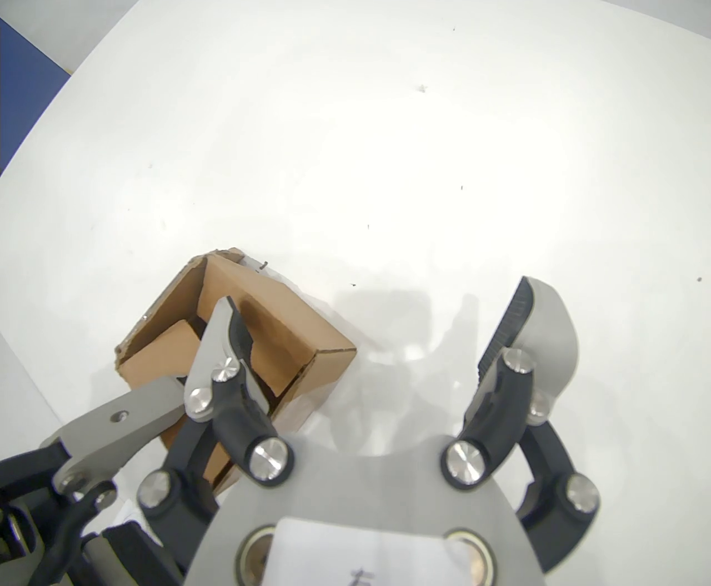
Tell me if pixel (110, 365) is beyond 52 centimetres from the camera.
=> No.
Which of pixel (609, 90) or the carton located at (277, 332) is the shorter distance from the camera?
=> The carton located at (277, 332).
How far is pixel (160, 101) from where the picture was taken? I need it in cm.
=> 29.1 centimetres.
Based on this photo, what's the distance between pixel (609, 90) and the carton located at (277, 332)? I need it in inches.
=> 12.5 inches.
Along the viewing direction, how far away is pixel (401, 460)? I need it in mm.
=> 57 millimetres.
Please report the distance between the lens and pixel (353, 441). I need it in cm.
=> 17.2 centimetres.
